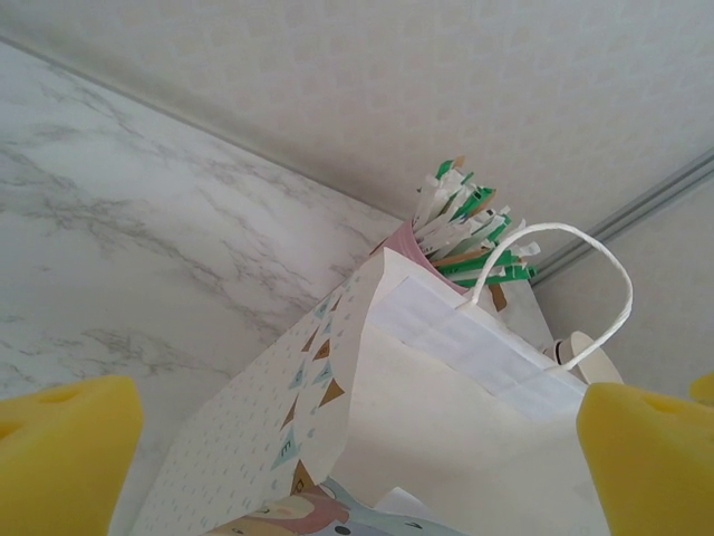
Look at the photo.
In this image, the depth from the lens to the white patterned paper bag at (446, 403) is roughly 29.3 cm.
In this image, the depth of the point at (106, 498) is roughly 8.4 cm.
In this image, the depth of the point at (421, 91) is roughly 61.8 cm.
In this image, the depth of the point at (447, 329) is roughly 24.4 cm.
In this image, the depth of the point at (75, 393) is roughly 8.1 cm.
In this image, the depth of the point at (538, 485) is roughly 29.9 cm.
